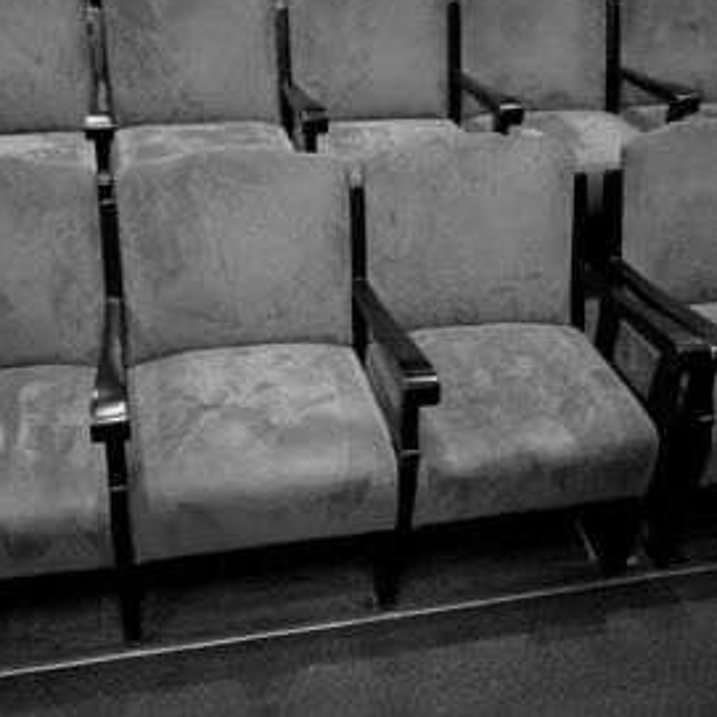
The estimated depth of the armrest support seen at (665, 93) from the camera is 13.3 ft.
